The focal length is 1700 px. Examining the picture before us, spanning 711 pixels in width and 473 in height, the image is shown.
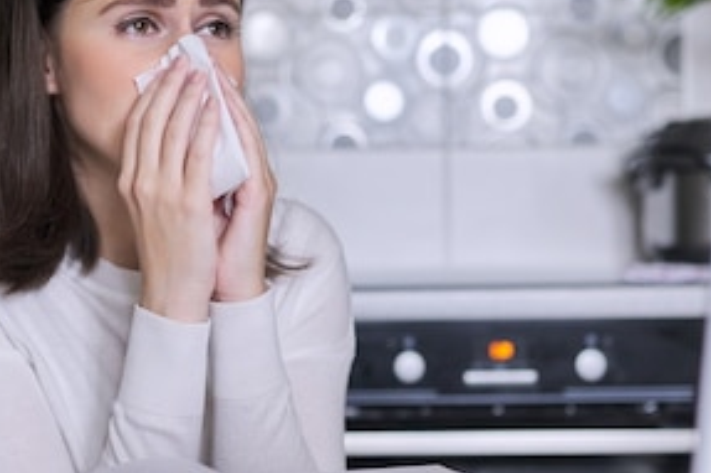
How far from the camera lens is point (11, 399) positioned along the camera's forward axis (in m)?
1.44

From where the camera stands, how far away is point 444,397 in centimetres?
224

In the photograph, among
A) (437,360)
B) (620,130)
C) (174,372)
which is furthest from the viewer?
(620,130)

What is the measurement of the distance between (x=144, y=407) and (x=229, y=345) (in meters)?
0.12

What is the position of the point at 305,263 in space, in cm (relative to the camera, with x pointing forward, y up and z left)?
(172, -3, 5)

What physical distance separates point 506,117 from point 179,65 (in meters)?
1.27

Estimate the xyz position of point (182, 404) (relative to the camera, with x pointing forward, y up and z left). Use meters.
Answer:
(1.42, -0.14, 0.15)

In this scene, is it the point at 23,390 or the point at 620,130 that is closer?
the point at 23,390

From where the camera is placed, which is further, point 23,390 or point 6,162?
point 6,162

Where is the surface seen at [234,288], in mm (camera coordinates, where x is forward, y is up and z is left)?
(1550, -47, 111)

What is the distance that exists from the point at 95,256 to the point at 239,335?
240 mm

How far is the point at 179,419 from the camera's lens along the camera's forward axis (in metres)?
1.42

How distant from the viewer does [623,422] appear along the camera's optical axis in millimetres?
2250

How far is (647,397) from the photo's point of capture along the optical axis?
2.25m

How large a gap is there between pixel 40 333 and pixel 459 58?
1320mm

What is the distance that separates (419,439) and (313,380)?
2.01 feet

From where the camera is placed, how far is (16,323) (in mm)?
1607

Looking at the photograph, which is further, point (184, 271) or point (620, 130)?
point (620, 130)

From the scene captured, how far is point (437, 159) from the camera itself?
278cm

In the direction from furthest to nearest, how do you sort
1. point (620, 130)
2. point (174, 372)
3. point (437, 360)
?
1. point (620, 130)
2. point (437, 360)
3. point (174, 372)

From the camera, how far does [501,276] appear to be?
8.54ft

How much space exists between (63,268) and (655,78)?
4.59 feet

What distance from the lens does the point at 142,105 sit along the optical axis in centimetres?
157
